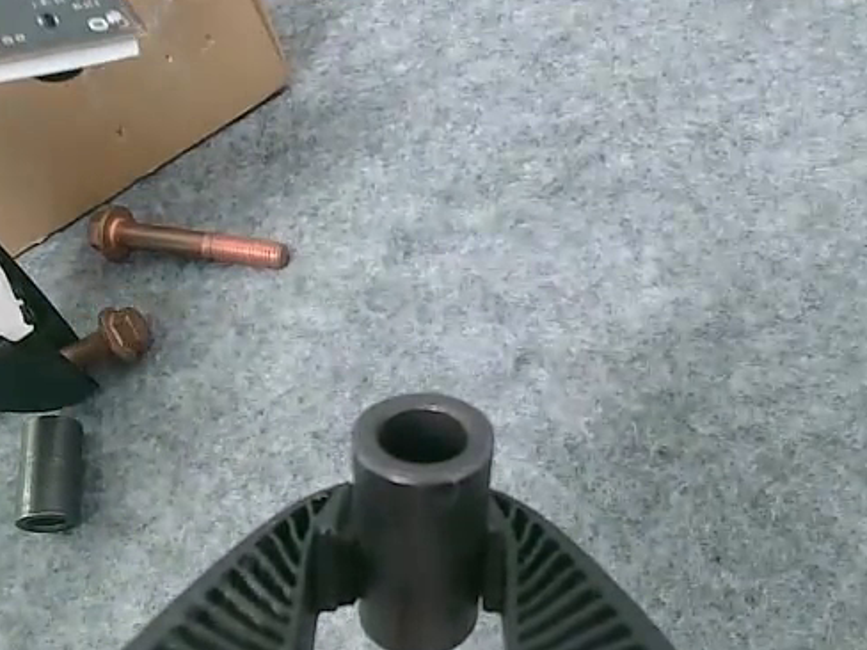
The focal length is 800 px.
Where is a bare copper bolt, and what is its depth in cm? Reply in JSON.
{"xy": [116, 233], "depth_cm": 29.5}
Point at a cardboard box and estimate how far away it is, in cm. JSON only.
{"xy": [73, 142], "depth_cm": 29.3}
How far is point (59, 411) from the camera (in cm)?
27.9
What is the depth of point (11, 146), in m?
0.28
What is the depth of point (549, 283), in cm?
26.8
